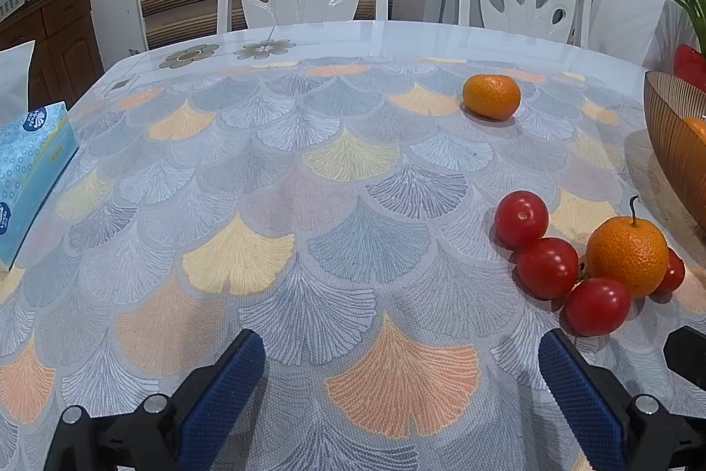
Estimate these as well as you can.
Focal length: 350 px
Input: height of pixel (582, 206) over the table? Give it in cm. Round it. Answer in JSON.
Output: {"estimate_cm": 0}
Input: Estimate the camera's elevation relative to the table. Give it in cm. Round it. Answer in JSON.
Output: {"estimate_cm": 13}
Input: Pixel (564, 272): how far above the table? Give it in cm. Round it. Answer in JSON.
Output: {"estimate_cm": 2}
